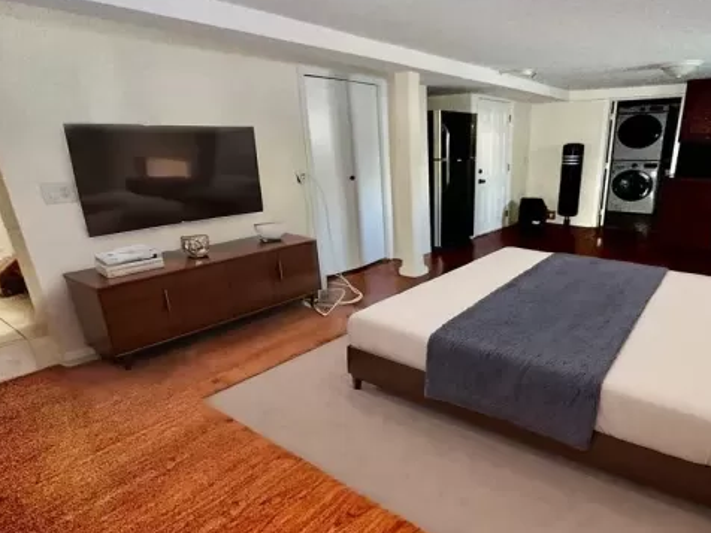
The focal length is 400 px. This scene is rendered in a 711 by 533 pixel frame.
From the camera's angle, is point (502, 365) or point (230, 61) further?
point (230, 61)

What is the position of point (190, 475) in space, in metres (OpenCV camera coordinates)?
(-0.69, 0.92, 1.98)

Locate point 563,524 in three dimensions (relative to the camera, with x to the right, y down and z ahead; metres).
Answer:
(0.81, 1.00, 1.46)

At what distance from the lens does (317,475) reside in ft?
6.13

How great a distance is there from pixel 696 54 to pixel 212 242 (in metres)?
4.48

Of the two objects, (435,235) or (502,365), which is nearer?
(502,365)

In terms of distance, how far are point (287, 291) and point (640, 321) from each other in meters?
2.57

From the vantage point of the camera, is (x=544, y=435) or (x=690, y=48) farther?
(x=690, y=48)

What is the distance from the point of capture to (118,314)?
2.76 metres

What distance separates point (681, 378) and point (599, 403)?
342mm

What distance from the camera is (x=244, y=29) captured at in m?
2.53

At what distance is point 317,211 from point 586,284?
8.71 feet

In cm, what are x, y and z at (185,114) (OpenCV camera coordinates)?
(-121, -115, 322)

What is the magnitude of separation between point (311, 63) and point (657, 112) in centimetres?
494

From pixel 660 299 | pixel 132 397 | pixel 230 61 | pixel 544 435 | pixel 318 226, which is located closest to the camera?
pixel 544 435

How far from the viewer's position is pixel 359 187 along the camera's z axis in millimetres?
4387

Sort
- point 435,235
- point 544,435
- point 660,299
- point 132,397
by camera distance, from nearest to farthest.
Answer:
point 544,435 → point 660,299 → point 132,397 → point 435,235

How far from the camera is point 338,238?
14.3ft

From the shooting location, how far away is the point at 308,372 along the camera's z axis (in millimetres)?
2680

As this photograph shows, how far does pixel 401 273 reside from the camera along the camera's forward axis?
14.2 feet

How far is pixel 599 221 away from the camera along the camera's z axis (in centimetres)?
574

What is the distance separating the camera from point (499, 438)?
6.34 ft

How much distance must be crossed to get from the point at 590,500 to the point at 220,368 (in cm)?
226
